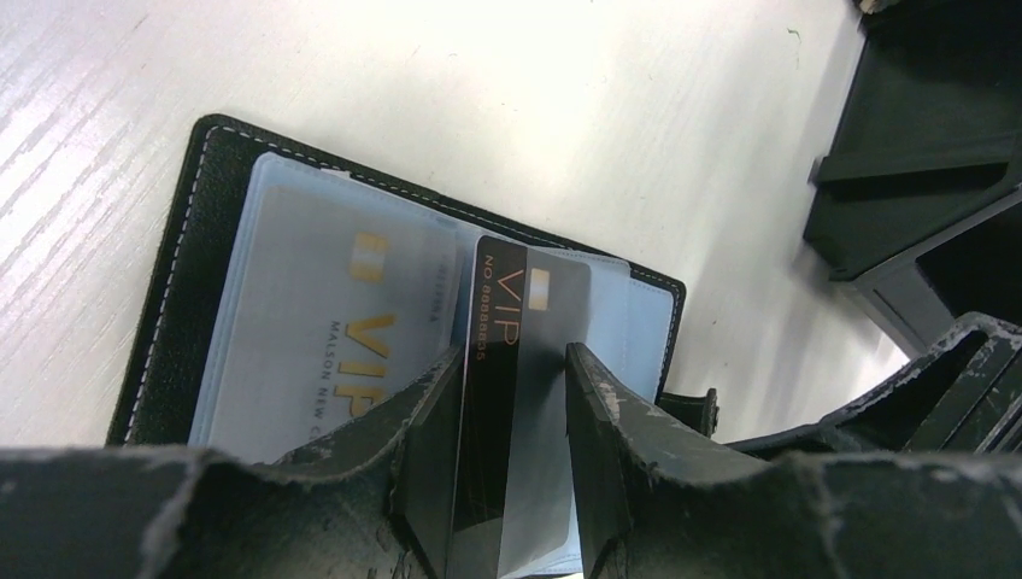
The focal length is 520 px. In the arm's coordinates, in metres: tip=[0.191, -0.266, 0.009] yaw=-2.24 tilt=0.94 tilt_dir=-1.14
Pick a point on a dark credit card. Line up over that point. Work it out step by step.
Dark credit card: at (524, 302)
Going straight down, the gripper lands at: (512, 355)
Offset right in the image ≈ 0.001 m
Offset up in the image ≈ 0.016 m
Image right, in the arm's axes = (cos(yaw), sin(yaw)) = (cos(-2.24), sin(-2.24)) = (-0.620, -0.784)
Image up, in the arm's axes = (-sin(yaw), cos(yaw)) = (0.784, -0.620)
Move = offset right × image right + offset up × image up = 0.001 × (-0.620, -0.784) + 0.016 × (0.784, -0.620) = (0.012, -0.011) m
Target = tip + move = (0.191, -0.266) + (0.012, -0.011) = (0.203, -0.277) m
Length of the move = √(0.012² + (-0.011)²) = 0.016 m
Lined up before moving (within 0.02 m)? 0.016 < 0.02, so yes
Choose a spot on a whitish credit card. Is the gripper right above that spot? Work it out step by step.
Whitish credit card: at (324, 325)
Going straight down, the gripper lands at: (512, 355)
Offset right in the image ≈ -0.050 m
Offset up in the image ≈ 0.013 m
Image right, in the arm's axes = (cos(yaw), sin(yaw)) = (cos(-2.24), sin(-2.24)) = (-0.620, -0.784)
Image up, in the arm's axes = (-sin(yaw), cos(yaw)) = (0.784, -0.620)
Move = offset right × image right + offset up × image up = -0.050 × (-0.620, -0.784) + 0.013 × (0.784, -0.620) = (0.041, 0.031) m
Target = tip + move = (0.191, -0.266) + (0.041, 0.031) = (0.232, -0.235) m
Length of the move = √(0.041² + 0.031²) = 0.051 m
Lined up (within 0.02 m)? 0.051 ≥ 0.02, so no
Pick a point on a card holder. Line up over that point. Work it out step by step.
Card holder: at (181, 302)
Going straight down, the gripper lands at: (512, 355)
Offset right in the image ≈ -0.080 m
Offset up in the image ≈ 0.020 m
Image right, in the arm's axes = (cos(yaw), sin(yaw)) = (cos(-2.24), sin(-2.24)) = (-0.620, -0.784)
Image up, in the arm's axes = (-sin(yaw), cos(yaw)) = (0.784, -0.620)
Move = offset right × image right + offset up × image up = -0.080 × (-0.620, -0.784) + 0.020 × (0.784, -0.620) = (0.065, 0.050) m
Target = tip + move = (0.191, -0.266) + (0.065, 0.050) = (0.256, -0.216) m
Length of the move = √(0.065² + 0.050²) = 0.082 m
Lined up before moving (within 0.02 m)? 0.082 ≥ 0.02, so no
